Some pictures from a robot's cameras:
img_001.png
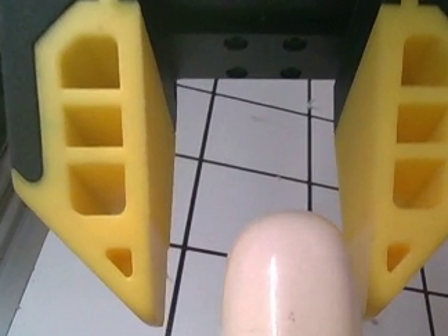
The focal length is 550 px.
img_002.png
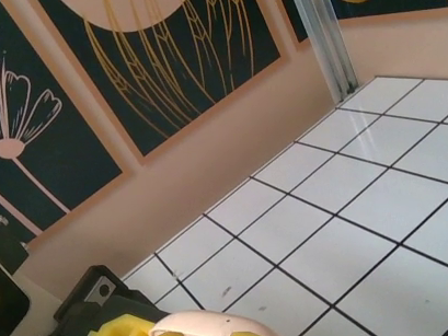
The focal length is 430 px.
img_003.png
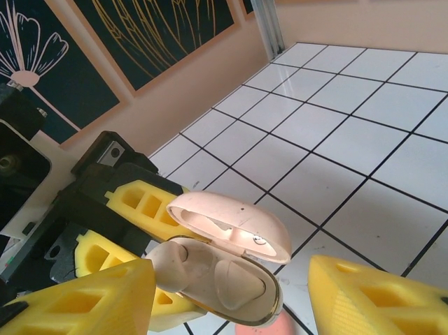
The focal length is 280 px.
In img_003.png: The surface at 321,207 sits 36.9 cm from the camera.
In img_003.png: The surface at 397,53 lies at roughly 53.1 cm from the camera.
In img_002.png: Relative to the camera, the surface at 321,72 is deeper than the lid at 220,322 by 71.8 cm.
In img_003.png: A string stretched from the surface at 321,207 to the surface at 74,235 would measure 31.2 cm.
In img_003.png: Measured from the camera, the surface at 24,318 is 5.9 cm away.
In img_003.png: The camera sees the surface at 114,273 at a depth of 7.9 cm.
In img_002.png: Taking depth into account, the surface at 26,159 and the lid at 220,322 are 58.3 cm apart.
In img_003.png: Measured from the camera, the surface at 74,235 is 13.1 cm away.
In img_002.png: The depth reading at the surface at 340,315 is 42.4 cm.
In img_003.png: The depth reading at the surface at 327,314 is 7.6 cm.
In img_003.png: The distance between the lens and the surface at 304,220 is 36.6 cm.
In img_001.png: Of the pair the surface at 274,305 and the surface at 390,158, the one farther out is the surface at 390,158.
